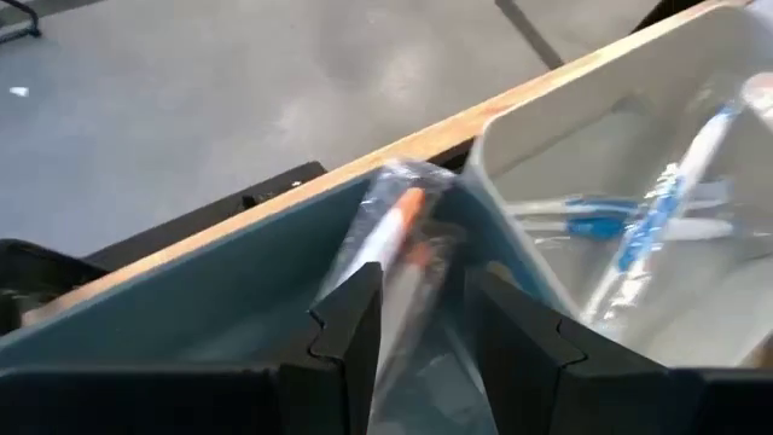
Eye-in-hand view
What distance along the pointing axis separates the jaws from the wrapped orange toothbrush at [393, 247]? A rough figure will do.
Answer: 4 centimetres
